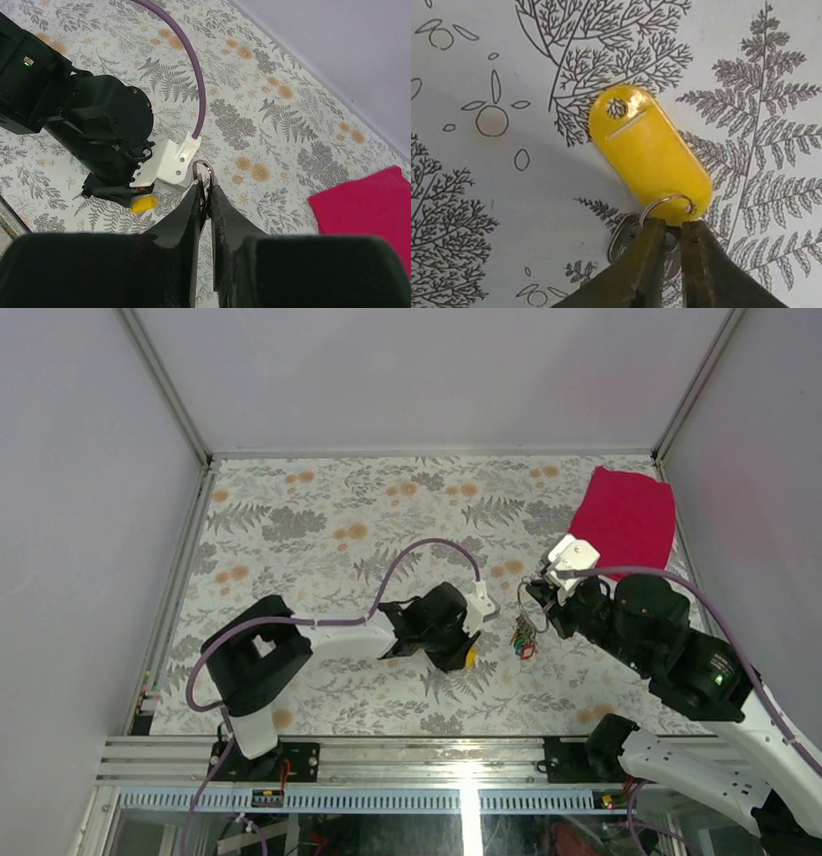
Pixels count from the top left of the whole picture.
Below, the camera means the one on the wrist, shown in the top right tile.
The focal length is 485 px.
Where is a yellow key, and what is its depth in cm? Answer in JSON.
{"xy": [648, 155], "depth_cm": 14.6}
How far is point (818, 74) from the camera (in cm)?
15.8
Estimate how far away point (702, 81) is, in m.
0.149
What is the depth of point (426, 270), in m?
0.143
